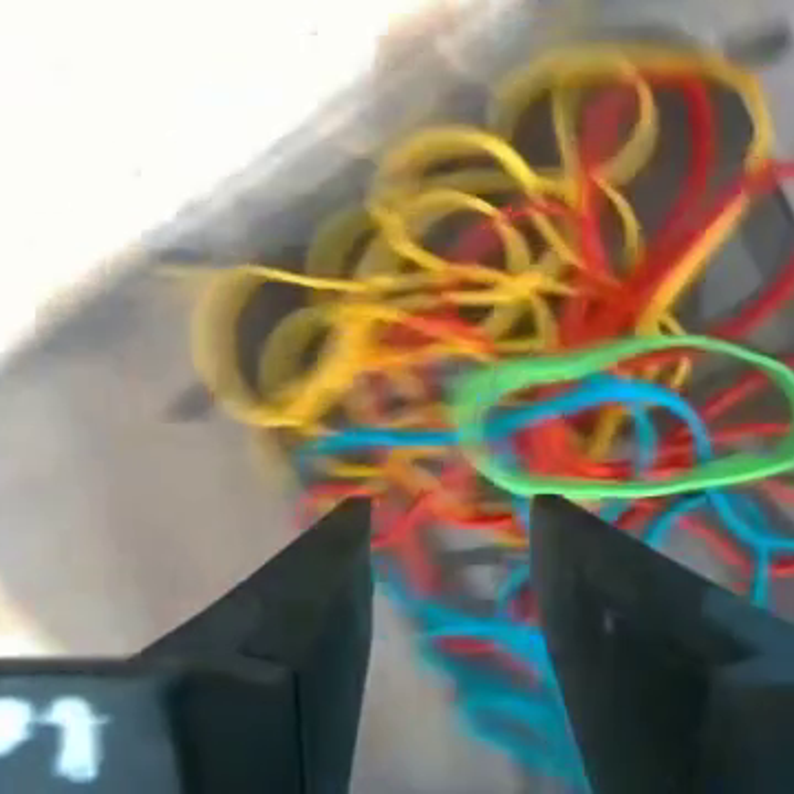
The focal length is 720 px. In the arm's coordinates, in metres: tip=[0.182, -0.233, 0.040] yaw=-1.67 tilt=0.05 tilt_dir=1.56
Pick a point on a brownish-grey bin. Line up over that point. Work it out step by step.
Brownish-grey bin: pixel (69, 453)
Spot straight below the gripper: (452, 447)
Gap right in the image ≈ -0.091 m
Gap up in the image ≈ -0.014 m
Image right, in the arm's axes = (cos(yaw), sin(yaw)) = (cos(-1.67), sin(-1.67)) = (-0.099, -0.995)
Image up, in the arm's axes = (-sin(yaw), cos(yaw)) = (0.995, -0.099)
Move = gap right × image right + gap up × image up = -0.091 × (-0.099, -0.995) + (-0.014) × (0.995, -0.099) = (-0.005, 0.092) m
New position = tip + move = (0.182, -0.233) + (-0.005, 0.092) = (0.177, -0.141) m
Length of the move = √((-0.005)² + 0.092²) = 0.092 m
Already lined up (within 0.02 m)? 0.092 ≥ 0.02, so no
